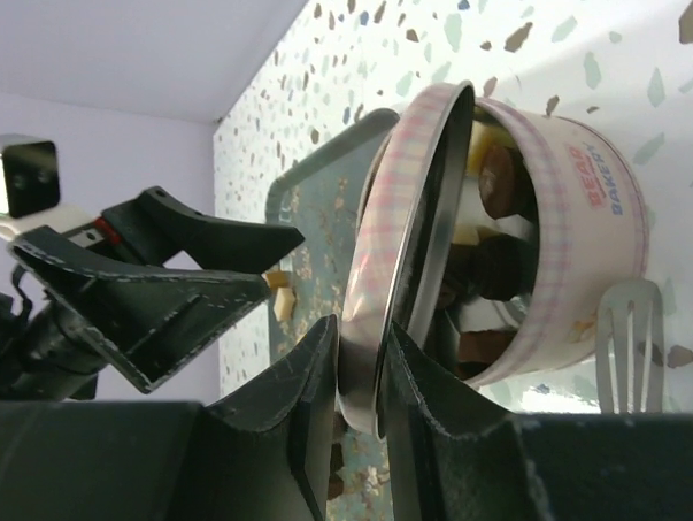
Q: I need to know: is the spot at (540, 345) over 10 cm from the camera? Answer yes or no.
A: yes
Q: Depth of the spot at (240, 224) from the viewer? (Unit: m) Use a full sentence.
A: Seen from the camera, the spot at (240, 224) lies at a depth of 0.320 m.
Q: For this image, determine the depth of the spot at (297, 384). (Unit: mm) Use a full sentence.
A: Along the camera's viewing axis, the spot at (297, 384) is 87 mm out.
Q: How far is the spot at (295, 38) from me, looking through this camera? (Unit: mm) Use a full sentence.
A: Seen from the camera, the spot at (295, 38) lies at a depth of 525 mm.
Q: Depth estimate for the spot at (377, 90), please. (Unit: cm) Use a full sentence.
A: The camera is separated from the spot at (377, 90) by 37.1 cm.
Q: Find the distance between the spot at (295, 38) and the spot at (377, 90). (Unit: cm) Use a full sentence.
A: The straight-line distance between the spot at (295, 38) and the spot at (377, 90) is 21.0 cm.
